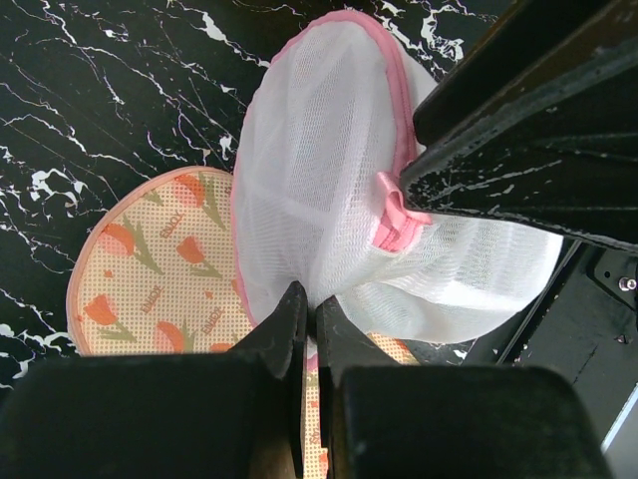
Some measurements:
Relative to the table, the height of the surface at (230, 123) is 0.0 cm.
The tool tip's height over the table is 18.9 cm.
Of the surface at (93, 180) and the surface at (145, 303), the surface at (93, 180) is lower.
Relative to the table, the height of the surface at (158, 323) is 3.0 cm.
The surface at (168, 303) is 3.0 cm above the table.
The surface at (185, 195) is 3.1 cm above the table.
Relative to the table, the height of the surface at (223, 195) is 2.6 cm.
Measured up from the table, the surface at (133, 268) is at 3.2 cm.
